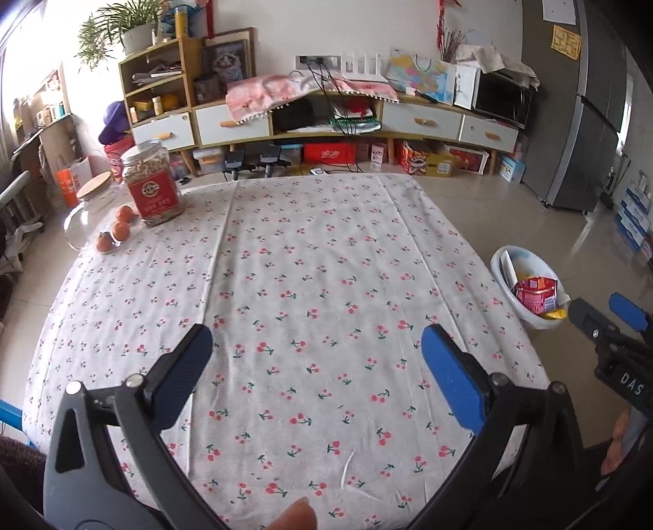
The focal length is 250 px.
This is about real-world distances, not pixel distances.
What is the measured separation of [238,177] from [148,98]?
0.78 m

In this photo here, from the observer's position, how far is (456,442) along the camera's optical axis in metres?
0.16

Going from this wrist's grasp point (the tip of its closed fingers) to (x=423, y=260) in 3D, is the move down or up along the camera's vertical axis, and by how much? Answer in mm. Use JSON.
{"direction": "up", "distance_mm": 29}

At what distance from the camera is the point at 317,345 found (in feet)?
0.83

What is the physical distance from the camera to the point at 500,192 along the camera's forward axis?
1.17m

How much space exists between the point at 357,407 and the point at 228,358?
5.55 inches

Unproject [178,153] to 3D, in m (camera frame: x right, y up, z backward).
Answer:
(-0.761, 0.575, -1.161)

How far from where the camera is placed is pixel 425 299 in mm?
290

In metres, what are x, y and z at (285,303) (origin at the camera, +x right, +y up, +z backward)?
(-0.036, -0.056, -0.294)

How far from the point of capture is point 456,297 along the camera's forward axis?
289 millimetres

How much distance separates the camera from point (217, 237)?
1.220ft

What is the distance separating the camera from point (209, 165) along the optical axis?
122.2 cm

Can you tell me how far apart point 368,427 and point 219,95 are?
1443 millimetres

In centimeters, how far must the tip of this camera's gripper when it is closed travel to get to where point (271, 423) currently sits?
14.0

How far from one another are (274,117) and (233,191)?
0.83 meters

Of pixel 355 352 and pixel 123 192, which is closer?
pixel 355 352

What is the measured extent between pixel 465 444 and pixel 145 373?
343 millimetres

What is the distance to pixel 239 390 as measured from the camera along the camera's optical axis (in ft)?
0.70

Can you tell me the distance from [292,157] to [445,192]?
2.639 ft

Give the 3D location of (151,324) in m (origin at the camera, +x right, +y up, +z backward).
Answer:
(-0.208, -0.086, -0.260)

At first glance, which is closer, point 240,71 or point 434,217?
point 434,217

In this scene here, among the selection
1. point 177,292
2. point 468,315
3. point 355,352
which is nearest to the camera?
point 355,352

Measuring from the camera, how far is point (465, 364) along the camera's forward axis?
0.07m

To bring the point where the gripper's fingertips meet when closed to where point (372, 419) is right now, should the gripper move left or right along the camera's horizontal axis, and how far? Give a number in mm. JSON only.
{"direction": "right", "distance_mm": 52}

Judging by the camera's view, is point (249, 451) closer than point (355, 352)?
Yes

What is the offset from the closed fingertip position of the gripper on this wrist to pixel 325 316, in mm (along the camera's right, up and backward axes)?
(10, -33, -149)

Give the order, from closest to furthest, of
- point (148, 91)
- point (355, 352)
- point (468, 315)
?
point (355, 352)
point (468, 315)
point (148, 91)
